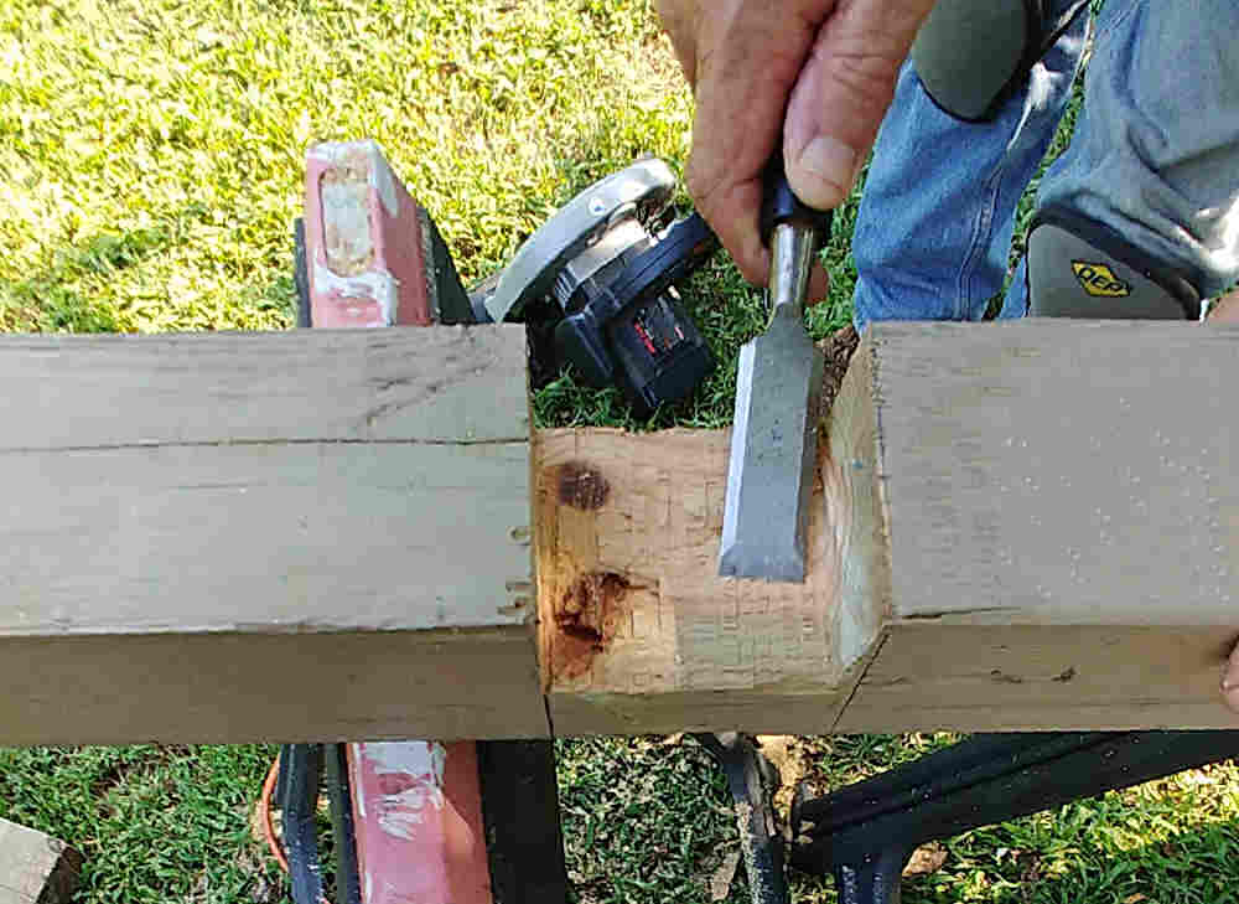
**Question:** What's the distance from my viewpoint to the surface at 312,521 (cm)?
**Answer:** 62.8

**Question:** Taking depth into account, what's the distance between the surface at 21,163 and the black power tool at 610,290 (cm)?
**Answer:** 75.4

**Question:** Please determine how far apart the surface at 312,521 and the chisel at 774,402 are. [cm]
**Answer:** 20.4

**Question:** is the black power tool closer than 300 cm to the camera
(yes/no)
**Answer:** Yes

